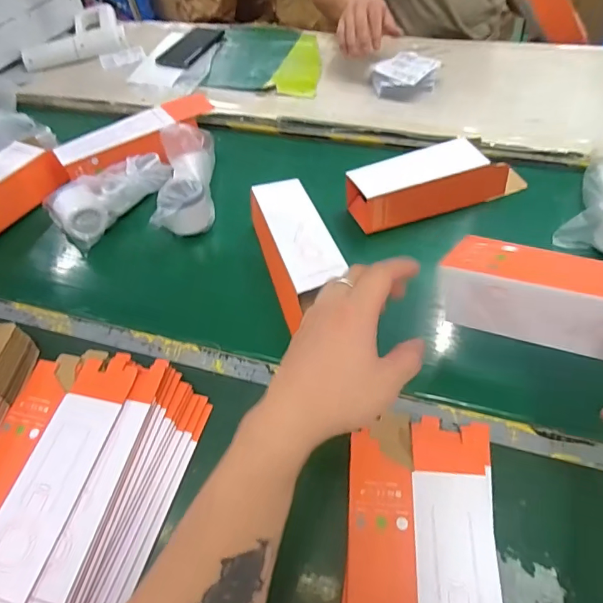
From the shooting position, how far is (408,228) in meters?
0.602

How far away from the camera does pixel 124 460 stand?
38.8 cm

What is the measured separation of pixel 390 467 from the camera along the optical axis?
1.287ft

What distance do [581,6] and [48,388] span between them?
267.5 cm

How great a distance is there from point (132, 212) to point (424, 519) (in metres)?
0.529

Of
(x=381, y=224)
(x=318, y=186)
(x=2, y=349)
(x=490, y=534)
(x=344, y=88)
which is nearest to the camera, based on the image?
(x=490, y=534)

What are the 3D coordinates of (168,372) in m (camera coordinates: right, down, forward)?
(-0.131, 0.070, 0.438)

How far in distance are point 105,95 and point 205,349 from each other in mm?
586

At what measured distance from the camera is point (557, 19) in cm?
84.6

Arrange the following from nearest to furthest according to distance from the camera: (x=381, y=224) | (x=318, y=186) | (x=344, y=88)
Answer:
1. (x=381, y=224)
2. (x=318, y=186)
3. (x=344, y=88)

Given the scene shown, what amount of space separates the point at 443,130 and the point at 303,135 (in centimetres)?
22.0

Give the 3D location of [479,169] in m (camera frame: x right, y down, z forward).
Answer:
(0.227, -0.168, 0.570)

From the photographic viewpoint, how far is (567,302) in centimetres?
33.2

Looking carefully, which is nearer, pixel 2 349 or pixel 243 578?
pixel 243 578

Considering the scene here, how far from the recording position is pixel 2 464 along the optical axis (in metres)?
0.396

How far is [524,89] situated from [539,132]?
0.128 meters

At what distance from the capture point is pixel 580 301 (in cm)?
32.6

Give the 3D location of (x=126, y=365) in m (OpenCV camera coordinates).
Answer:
(-0.173, 0.063, 0.442)

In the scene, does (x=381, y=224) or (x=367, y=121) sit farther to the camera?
(x=367, y=121)

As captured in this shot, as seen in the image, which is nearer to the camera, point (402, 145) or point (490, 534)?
point (490, 534)

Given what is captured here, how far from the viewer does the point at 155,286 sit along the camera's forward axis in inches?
25.92

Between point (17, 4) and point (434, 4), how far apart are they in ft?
2.759

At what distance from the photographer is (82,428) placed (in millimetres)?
403
